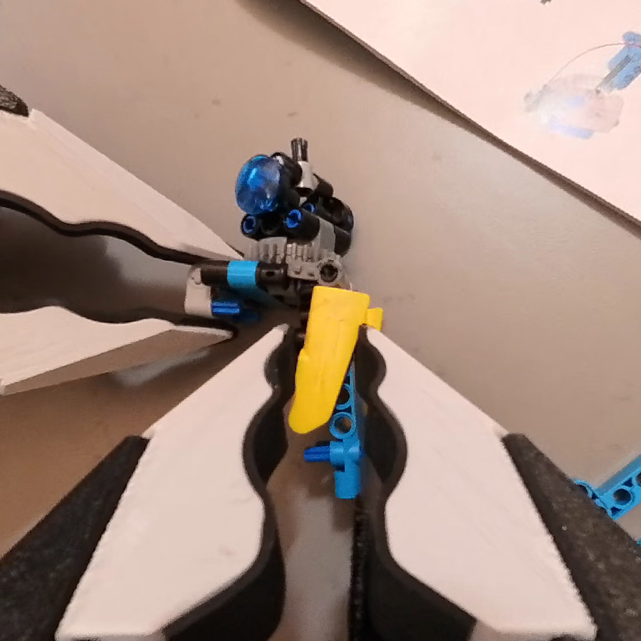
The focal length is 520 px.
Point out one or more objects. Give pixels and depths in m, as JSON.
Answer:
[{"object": "yellow curved plastic panel", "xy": [326, 356], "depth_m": 0.134}, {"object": "blue holed beam", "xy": [346, 443], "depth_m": 0.141}]

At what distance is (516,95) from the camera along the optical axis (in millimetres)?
172

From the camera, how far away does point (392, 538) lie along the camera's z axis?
0.234ft

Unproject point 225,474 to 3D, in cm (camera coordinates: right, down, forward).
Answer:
(-1.6, 2.6, 8.4)

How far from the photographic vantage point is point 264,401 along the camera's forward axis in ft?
0.333

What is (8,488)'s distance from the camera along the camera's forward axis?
190 mm

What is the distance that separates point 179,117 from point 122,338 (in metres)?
0.095

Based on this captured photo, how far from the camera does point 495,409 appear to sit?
0.161 m

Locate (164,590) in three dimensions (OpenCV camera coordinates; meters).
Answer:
(-0.021, 0.036, 0.064)

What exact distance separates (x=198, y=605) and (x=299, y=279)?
94mm

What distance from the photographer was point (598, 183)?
0.163 m

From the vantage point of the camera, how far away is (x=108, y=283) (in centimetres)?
19.4

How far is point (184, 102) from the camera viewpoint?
198mm

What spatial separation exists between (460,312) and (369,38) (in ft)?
0.299
